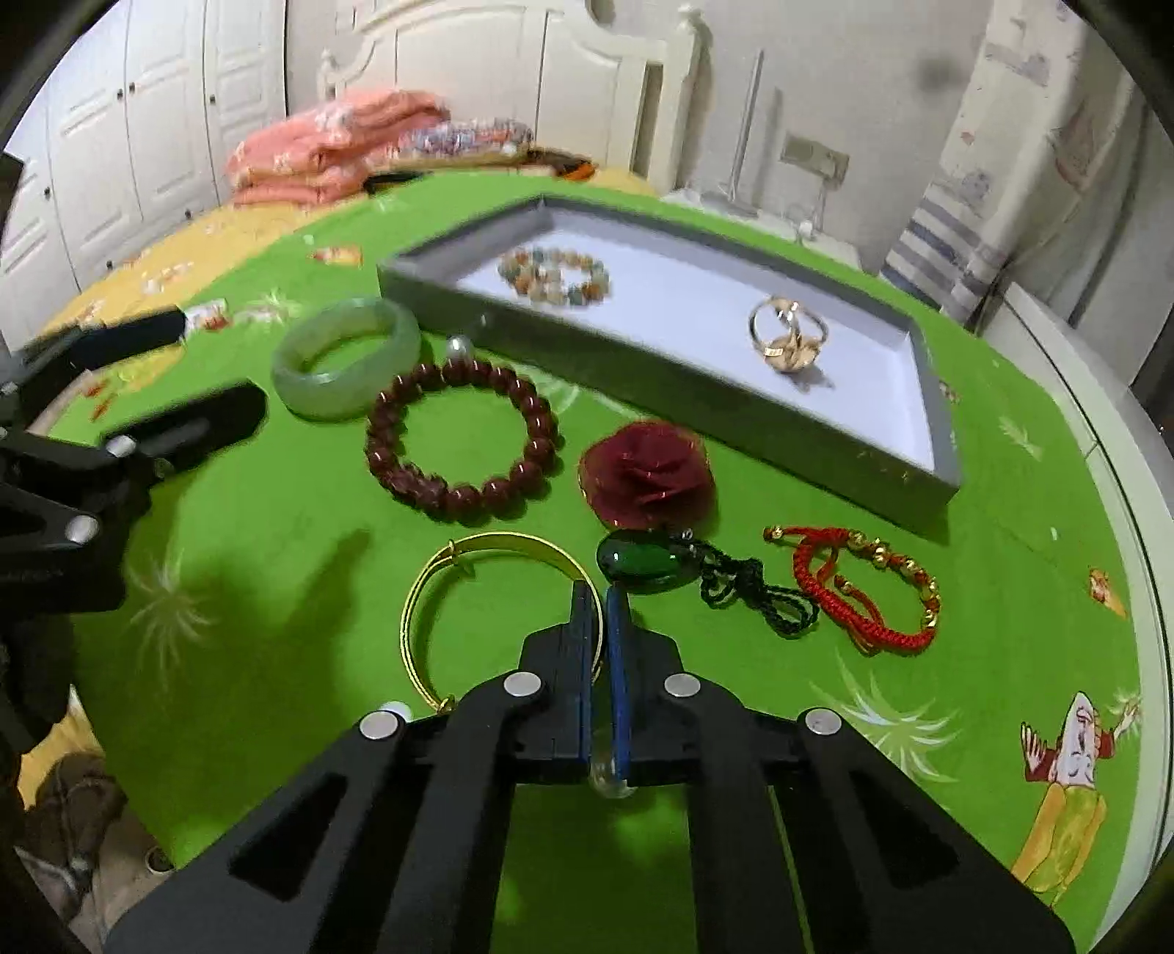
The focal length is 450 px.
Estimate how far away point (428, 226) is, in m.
0.32
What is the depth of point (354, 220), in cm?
33.9
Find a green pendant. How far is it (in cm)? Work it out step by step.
Location: (633, 558)
Edges: (596, 556), (699, 561)
Apparent size = sqrt((699 - 596)**2 + (561 - 556)**2) = 103 px
Real size ~ 3.4 cm
Depth = focal length * real size / apparent size = 450 * 3.4 / 103 = 14.9 cm
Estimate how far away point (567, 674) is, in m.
0.09
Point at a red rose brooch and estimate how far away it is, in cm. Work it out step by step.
Location: (646, 478)
Edges: (579, 475), (711, 475)
Apparent size = 711 - 579 = 132 px
Real size ~ 4.5 cm
Depth = focal length * real size / apparent size = 450 * 4.5 / 132 = 15.3 cm
